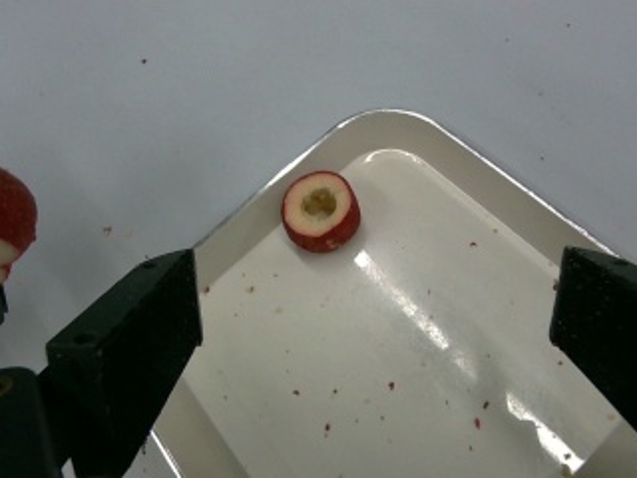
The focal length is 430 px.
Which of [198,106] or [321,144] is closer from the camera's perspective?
[321,144]

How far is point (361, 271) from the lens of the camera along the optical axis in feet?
0.548

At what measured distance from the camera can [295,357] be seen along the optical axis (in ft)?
0.524

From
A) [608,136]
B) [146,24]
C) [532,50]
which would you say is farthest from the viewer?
[146,24]

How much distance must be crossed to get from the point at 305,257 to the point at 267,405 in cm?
5.7

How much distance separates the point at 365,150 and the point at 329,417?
0.107 metres

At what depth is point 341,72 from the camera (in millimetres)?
210

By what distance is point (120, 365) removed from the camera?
65mm

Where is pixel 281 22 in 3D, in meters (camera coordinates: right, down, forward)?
(-0.020, -0.115, 0.231)

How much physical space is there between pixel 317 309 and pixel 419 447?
0.059 m

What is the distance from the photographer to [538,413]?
137 mm

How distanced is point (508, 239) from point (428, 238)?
0.097 ft

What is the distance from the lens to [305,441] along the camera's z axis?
148mm

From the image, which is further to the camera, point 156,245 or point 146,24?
point 146,24

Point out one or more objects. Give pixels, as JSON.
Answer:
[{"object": "single fruit ring", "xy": [319, 210]}]

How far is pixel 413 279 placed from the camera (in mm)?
162

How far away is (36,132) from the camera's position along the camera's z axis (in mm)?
236

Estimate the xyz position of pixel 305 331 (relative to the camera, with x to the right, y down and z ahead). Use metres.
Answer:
(-0.005, 0.035, 0.162)
